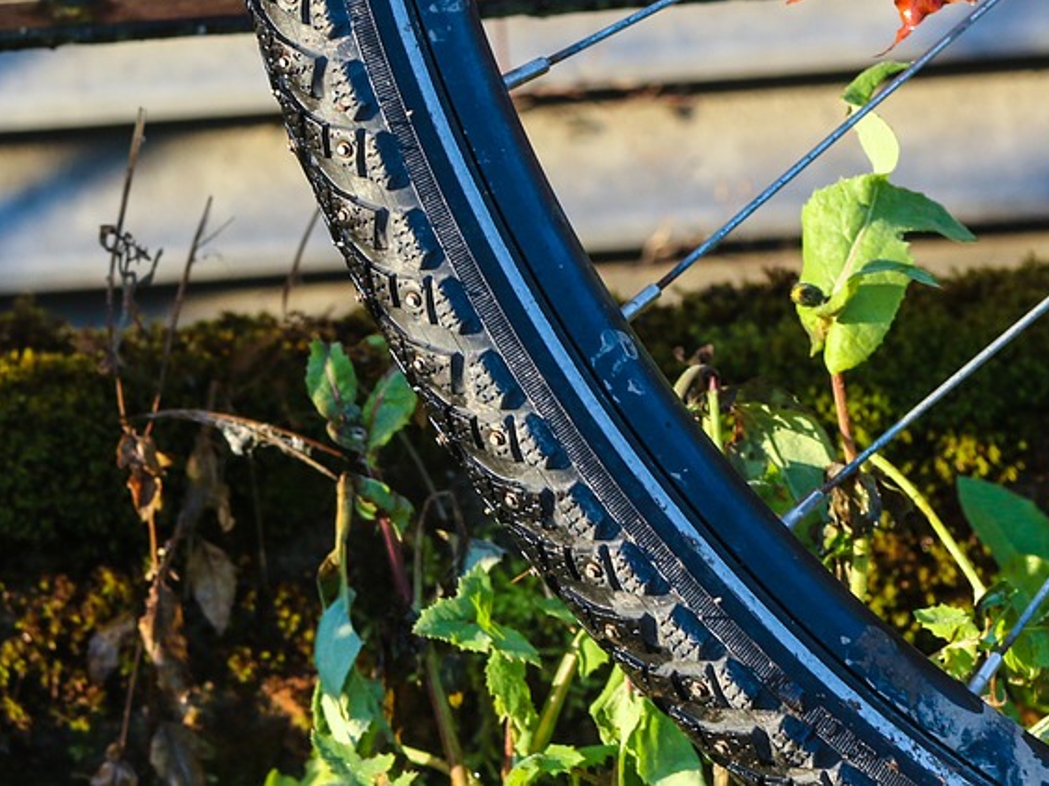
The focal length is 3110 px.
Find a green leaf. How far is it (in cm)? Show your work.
Location: (861, 261)
Opposite edges: (826, 367), (889, 183)
Span in pixels = √((889 − 826)² + (367 − 183)²) = 194 px
Real span ≈ 4.8 cm
Depth = focal length × real span ÷ span in pixels = 3110 × 4.8 ÷ 194 = 76.9 cm
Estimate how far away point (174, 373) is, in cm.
90.4
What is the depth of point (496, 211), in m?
0.681
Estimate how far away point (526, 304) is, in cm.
68.0
